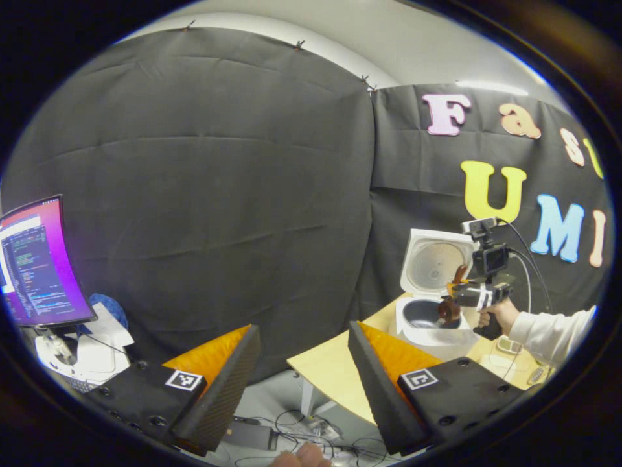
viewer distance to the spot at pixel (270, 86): 66 cm
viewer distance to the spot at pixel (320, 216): 101 cm
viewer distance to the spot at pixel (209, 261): 68 cm
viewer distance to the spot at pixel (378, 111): 117 cm
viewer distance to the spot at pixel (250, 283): 82 cm
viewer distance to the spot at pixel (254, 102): 65 cm
